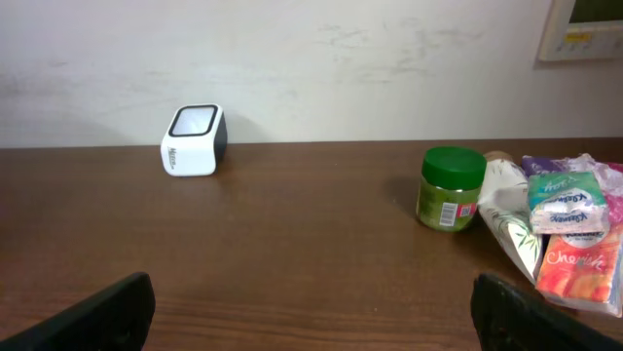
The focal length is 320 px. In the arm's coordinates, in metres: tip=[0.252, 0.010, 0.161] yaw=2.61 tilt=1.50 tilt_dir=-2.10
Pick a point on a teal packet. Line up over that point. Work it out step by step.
Teal packet: pixel (569, 211)
Where the gripper would land: below the picture
Gap right in the picture ≈ 0.218 m
Gap up in the picture ≈ 0.157 m
Picture right, in the arm's axes = (cos(yaw), sin(yaw)) = (cos(2.61), sin(2.61)) = (-0.862, 0.507)
Picture up, in the arm's axes = (-sin(yaw), cos(yaw)) = (-0.507, -0.862)
Move = gap right · picture right + gap up · picture up = 0.218 · (-0.862, 0.507) + 0.157 · (-0.507, -0.862) = (-0.268, -0.025) m
Goal = tip + move = (0.252, 0.010) + (-0.268, -0.025) = (-0.016, -0.015) m
Length of the move = √((-0.268)² + (-0.025)²) = 0.269 m
Already lined up (within 0.02 m)? 0.269 ≥ 0.02, so no
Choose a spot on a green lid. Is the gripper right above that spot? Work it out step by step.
Green lid: pixel (455, 165)
Where the gripper would land: below the picture
Gap right in the picture ≈ 0.149 m
Gap up in the picture ≈ 0.235 m
Picture right, in the arm's axes = (cos(yaw), sin(yaw)) = (cos(2.61), sin(2.61)) = (-0.862, 0.507)
Picture up, in the arm's axes = (-sin(yaw), cos(yaw)) = (-0.507, -0.862)
Move = gap right · picture right + gap up · picture up = 0.149 · (-0.862, 0.507) + 0.235 · (-0.507, -0.862) = (-0.248, -0.127) m
Goal = tip + move = (0.252, 0.010) + (-0.248, -0.127) = (0.004, -0.117) m
Length of the move = √((-0.248)² + (-0.127)²) = 0.279 m
Lined up (within 0.02 m)? 0.279 ≥ 0.02, so no
